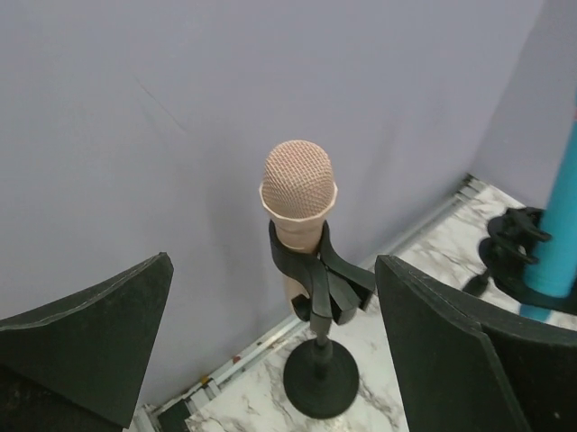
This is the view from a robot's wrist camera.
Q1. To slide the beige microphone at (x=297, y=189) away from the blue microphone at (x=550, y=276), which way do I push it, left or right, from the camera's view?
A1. Left

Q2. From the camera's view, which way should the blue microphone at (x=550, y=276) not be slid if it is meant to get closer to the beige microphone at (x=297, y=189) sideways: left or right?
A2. Right

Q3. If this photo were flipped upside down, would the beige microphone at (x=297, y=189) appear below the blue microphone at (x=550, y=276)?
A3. Yes

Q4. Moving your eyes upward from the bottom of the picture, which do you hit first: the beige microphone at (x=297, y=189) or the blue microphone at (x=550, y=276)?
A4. The blue microphone

